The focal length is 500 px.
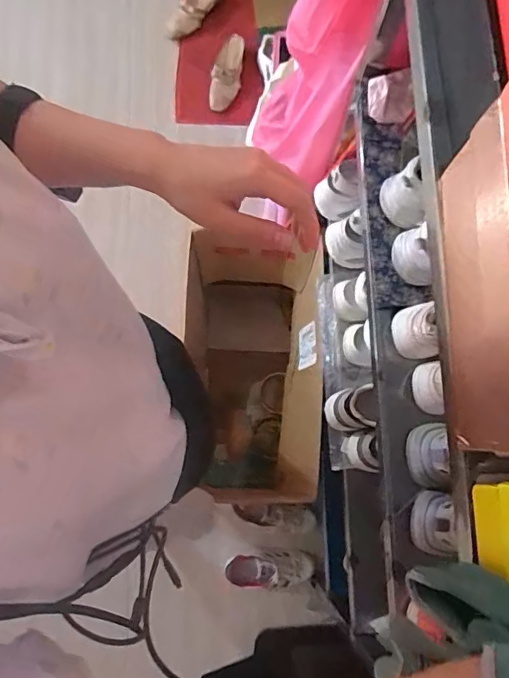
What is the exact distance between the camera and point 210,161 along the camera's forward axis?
0.376 metres

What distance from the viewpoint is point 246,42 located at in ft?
5.205

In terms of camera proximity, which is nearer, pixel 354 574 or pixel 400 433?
pixel 400 433

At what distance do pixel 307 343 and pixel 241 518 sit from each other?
0.514 metres

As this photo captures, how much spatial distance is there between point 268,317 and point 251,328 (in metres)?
0.058

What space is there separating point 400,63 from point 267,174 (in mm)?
551

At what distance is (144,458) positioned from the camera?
0.415m

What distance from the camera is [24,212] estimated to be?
28.5cm

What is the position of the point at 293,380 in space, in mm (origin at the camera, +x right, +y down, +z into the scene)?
(91, 97, 1139)

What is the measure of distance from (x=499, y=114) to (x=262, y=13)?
160.3 cm

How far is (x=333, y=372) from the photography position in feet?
3.193

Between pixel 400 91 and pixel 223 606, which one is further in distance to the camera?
pixel 223 606

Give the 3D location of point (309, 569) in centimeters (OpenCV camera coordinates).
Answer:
(14.1, 59.0, 123.3)

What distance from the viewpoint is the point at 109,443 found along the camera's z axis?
36.2cm

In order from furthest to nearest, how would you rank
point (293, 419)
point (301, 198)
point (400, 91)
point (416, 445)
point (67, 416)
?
1. point (293, 419)
2. point (400, 91)
3. point (416, 445)
4. point (301, 198)
5. point (67, 416)

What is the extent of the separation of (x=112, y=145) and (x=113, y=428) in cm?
21.9

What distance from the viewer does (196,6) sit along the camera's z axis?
1.587 metres

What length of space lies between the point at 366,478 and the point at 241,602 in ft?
1.800

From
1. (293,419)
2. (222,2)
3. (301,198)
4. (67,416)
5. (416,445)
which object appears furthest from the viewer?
(222,2)

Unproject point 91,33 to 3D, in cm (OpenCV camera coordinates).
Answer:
(-51.5, -96.6, 163.7)

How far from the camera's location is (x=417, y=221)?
0.732 metres

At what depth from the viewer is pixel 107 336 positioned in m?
0.401
